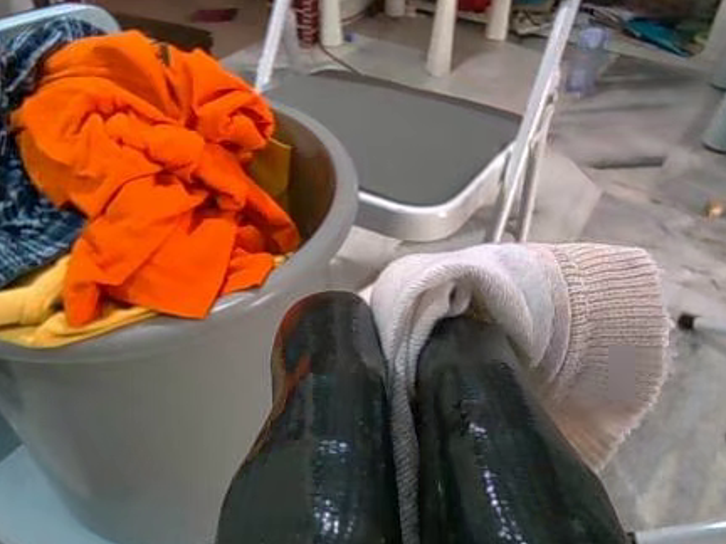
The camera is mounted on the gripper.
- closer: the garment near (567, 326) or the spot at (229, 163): the garment near (567, 326)
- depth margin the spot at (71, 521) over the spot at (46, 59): 85 millimetres
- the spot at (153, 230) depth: 371 millimetres
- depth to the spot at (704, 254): 1385 millimetres
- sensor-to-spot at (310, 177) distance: 550 millimetres
